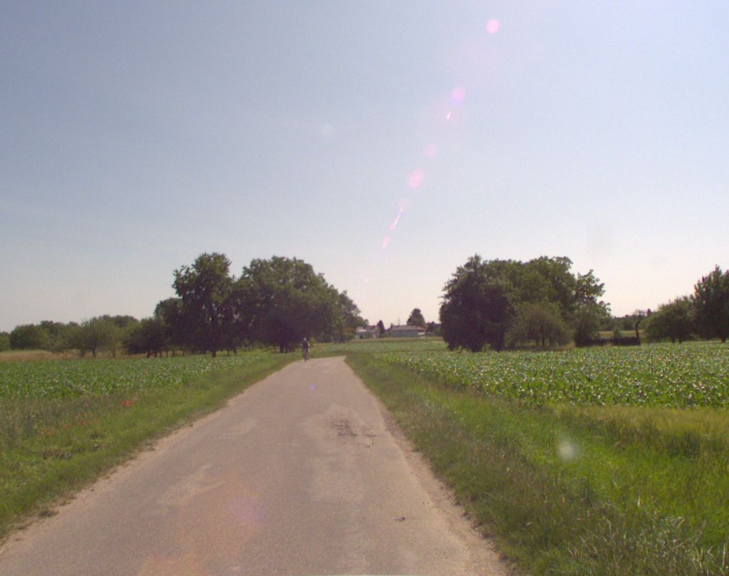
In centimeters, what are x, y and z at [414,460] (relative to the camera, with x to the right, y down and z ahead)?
(58, 205, 768)

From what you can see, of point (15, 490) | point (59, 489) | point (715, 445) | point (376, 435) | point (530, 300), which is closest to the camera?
point (15, 490)

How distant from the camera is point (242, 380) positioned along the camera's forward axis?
21247 millimetres

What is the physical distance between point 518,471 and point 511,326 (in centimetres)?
6651

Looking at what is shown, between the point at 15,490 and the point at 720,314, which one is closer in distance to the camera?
the point at 15,490

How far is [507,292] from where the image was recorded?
66.6 metres

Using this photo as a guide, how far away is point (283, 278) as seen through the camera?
260ft

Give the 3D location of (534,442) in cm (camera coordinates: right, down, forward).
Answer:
(189, 172, 726)

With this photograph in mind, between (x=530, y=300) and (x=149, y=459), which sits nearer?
(x=149, y=459)

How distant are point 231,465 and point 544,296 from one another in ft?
219

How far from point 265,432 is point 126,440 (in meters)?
2.12

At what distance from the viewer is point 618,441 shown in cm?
812

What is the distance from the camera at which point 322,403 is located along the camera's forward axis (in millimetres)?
14524

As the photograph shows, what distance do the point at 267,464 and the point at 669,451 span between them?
4.73 metres

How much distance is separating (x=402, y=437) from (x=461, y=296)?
5788 centimetres

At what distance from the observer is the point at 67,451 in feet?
27.9

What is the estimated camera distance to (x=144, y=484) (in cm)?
677

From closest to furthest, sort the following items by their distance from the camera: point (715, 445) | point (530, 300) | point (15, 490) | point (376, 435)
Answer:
point (15, 490) < point (715, 445) < point (376, 435) < point (530, 300)

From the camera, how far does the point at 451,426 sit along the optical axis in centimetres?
853

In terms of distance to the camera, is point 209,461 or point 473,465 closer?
point 473,465

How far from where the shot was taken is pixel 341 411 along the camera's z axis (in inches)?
509

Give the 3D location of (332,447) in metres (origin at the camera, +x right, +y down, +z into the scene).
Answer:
(-0.45, 2.15, 8.71)

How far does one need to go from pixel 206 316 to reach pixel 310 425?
7086 cm
